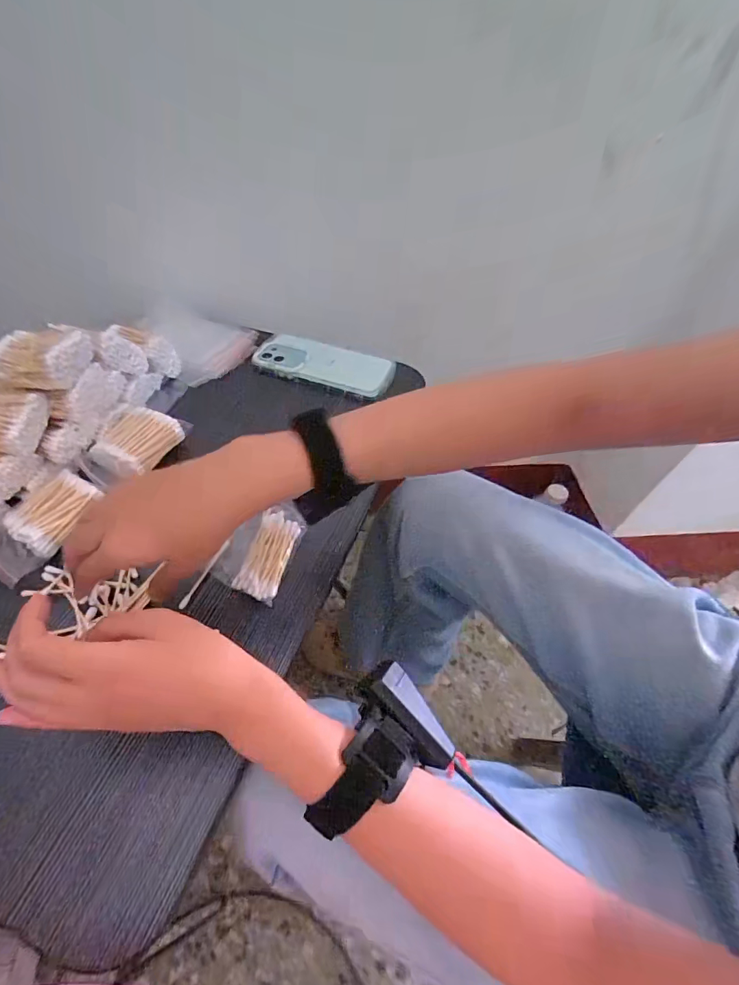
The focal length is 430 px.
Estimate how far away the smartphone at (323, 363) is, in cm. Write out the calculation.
Edges: (256, 350), (390, 384)
Actual size across the line of sight ~ 16.4 cm
Size in the image = sqrt((390 - 256)**2 + (384 - 350)**2) = 138 px
Distance = focal length * actual size / size in the image = 430 * 16.4 / 138 = 51.1 cm
